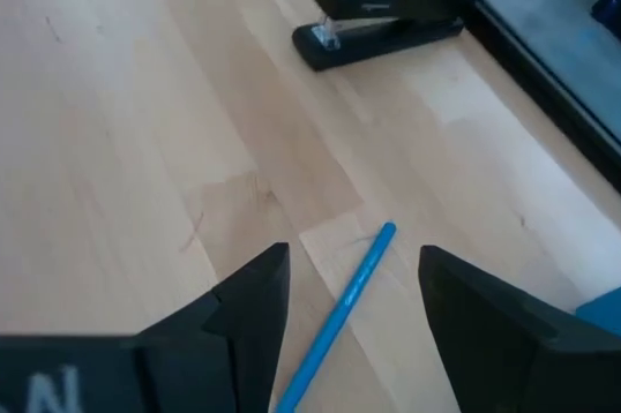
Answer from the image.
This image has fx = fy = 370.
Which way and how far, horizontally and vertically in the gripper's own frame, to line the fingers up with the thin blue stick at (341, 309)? Right: 0.1cm, down: 5.8cm.
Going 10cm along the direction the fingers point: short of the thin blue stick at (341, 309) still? Nope.
